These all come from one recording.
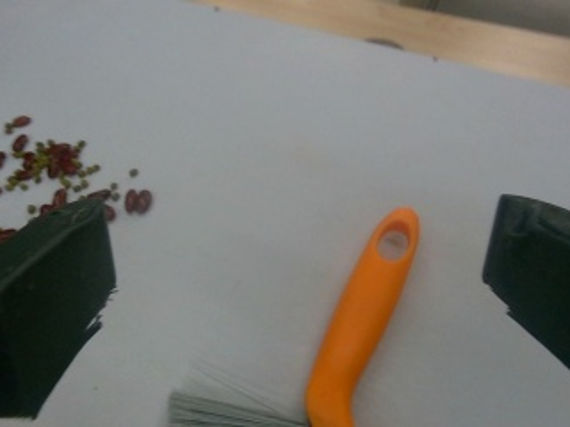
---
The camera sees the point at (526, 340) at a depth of 18.4 cm.
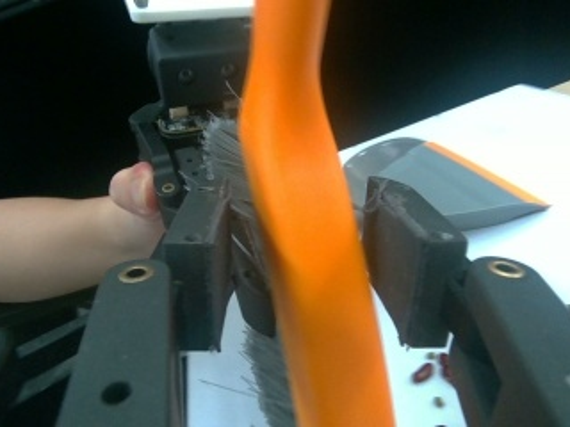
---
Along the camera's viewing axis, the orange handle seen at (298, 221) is 8.1 cm out.
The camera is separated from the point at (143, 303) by 6.1 cm.
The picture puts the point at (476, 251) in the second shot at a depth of 31.5 cm.
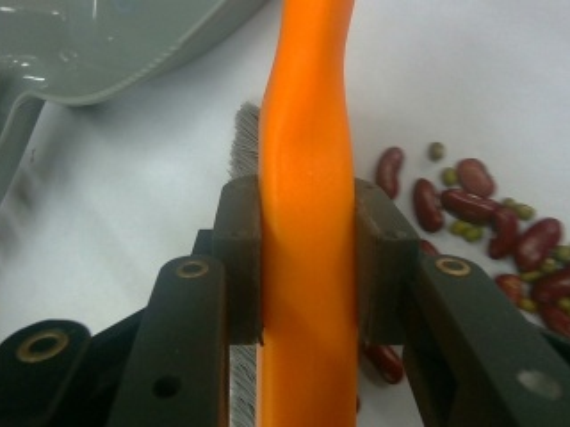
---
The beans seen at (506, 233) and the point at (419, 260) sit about 5.2 cm from each other.
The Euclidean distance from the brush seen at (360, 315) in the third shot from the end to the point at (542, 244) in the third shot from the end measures 11.1 cm.
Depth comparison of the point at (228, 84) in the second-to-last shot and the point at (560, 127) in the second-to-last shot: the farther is the point at (560, 127) in the second-to-last shot.
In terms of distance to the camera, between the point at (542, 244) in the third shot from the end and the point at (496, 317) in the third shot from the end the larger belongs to the point at (496, 317) in the third shot from the end.
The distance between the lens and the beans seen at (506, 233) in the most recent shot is 11.1 cm.
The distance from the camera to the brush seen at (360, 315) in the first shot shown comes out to 17.7 cm.
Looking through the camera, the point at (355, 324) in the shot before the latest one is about 8.4 cm away.
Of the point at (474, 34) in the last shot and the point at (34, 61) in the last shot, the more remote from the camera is the point at (34, 61) in the last shot.
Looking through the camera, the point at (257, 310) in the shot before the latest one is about 10.5 cm away.
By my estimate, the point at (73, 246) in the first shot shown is 7.1 cm from the camera.
